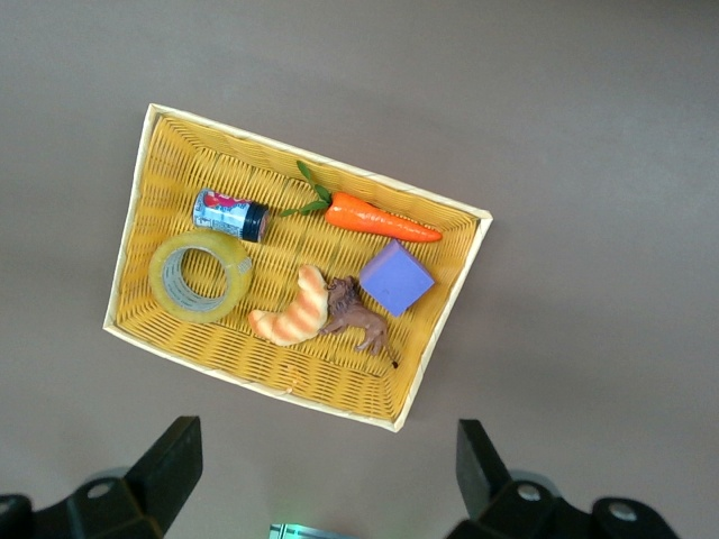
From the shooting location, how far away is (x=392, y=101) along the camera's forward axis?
514mm

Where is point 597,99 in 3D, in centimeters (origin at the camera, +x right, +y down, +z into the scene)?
(27.6, -20.2, 50.7)

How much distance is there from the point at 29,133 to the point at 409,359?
551 millimetres

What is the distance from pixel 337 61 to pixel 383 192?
0.168 m

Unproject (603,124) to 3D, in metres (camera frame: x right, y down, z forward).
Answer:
(0.287, -0.175, 0.513)

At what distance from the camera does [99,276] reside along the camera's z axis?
575 mm

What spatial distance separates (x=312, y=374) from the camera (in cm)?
56.7

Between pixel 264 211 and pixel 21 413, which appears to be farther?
pixel 21 413

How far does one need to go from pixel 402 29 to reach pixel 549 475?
2.062ft

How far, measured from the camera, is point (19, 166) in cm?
54.5

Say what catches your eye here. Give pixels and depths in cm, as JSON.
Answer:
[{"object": "yellow basket", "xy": [179, 140], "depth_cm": 50.0}]

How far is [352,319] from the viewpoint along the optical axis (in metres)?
0.544

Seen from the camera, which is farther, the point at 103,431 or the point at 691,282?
the point at 103,431

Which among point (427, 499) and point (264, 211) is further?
point (427, 499)

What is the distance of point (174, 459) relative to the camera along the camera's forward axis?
12.8 centimetres

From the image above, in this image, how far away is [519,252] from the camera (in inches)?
21.66

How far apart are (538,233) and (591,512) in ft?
1.594

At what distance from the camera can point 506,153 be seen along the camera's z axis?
0.524m
